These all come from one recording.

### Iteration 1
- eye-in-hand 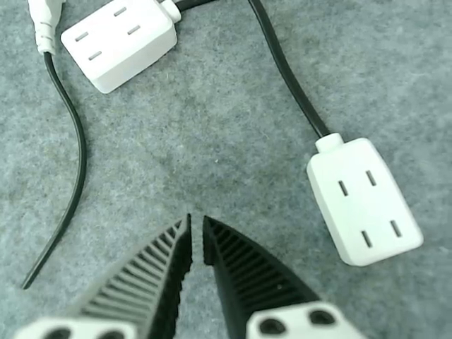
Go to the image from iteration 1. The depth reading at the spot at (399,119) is 16.3 cm.

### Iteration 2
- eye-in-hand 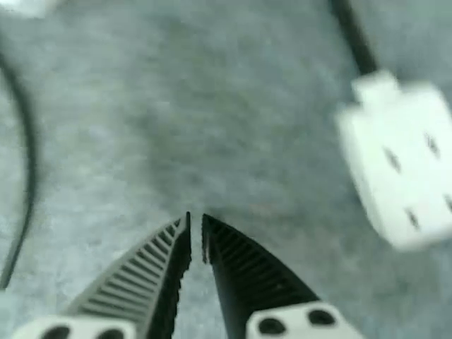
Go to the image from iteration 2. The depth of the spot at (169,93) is 13.4 cm.
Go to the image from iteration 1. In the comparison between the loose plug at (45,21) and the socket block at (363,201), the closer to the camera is the socket block.
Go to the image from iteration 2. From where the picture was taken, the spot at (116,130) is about 13.9 cm away.
